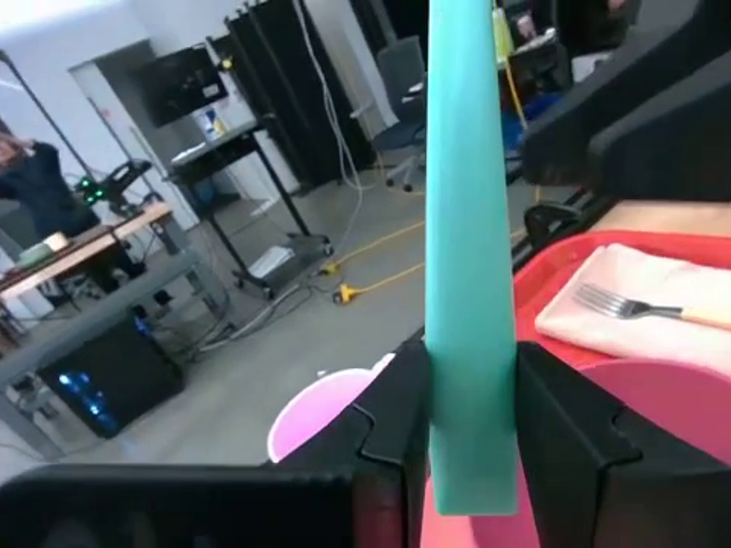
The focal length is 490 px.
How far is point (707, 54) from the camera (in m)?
0.13
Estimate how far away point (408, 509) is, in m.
0.07
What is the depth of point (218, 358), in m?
2.87
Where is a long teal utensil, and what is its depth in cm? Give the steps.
Location: (469, 337)
Edge pixels: (427, 257), (509, 256)
Span in pixels = √((509 - 427)² + (257 - 256)²) = 82 px
Actual span ≈ 1.7 cm
Distance = focal length × actual span / span in pixels = 490 × 1.7 / 82 = 10.2 cm
